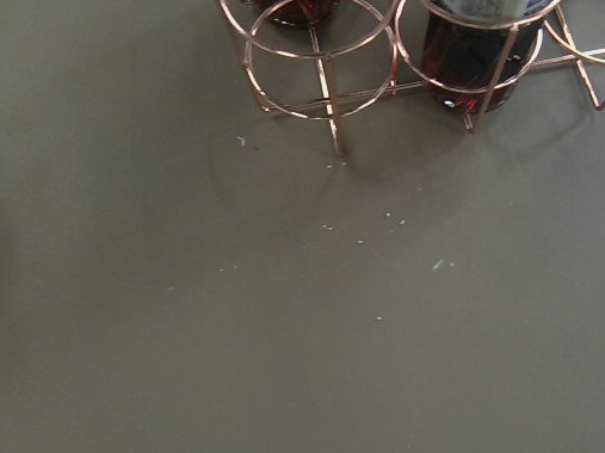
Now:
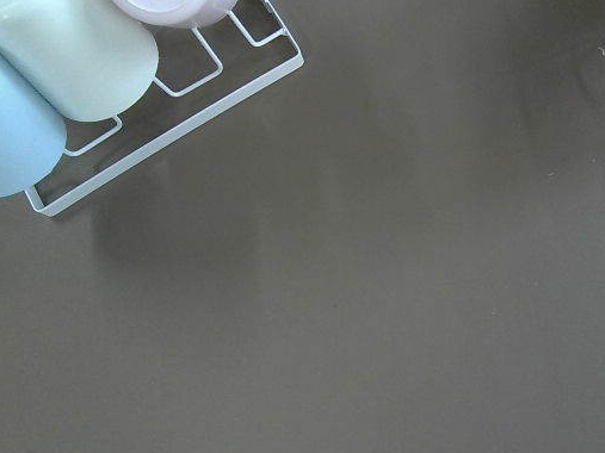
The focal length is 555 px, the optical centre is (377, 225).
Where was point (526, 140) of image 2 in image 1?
[146, 249]
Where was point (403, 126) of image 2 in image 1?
[2, 239]
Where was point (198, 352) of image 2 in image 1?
out of view
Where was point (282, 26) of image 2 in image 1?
out of view
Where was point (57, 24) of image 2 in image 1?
out of view
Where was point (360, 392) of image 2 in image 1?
out of view
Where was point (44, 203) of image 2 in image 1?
out of view
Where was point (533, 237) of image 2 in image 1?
[142, 369]
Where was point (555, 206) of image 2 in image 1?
[171, 329]
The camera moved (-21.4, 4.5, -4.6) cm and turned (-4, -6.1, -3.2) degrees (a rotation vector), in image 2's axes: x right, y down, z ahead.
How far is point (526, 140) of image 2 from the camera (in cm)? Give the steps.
Match in image 1: (146, 249)
Lens distortion: small
Corrected for the turn = (146, 249) rotated by (4, 6.1, 3.2) degrees = (213, 199)
Disparity in x = 213 - 526 = -313 px
Pixels from centre = 213 - 377 = -164 px
Depth = (focal length · move right - pixels from centre · move ahead) / disparity = (555 · (-21.4) - (-164) · (-4.6)) / (-313) = (-11877 - 754.4) / (-313) = -12631.4 / (-313) = 40.4 cm
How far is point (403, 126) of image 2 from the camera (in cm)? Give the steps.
Match in image 1: (2, 239)
Lens distortion: small
Corrected for the turn = (2, 239) rotated by (4, 6.1, 3.2) degrees = (83, 182)
Disparity in x = 83 - 403 = -320 px
Pixels from centre = 83 - 377 = -294 px
Depth = (focal length · move right - pixels from centre · move ahead) / disparity = (555 · (-21.4) - (-294) · (-4.6)) / (-320) = (-11877 - 1352.4) / (-320) = -13229.4 / (-320) = 41.3 cm
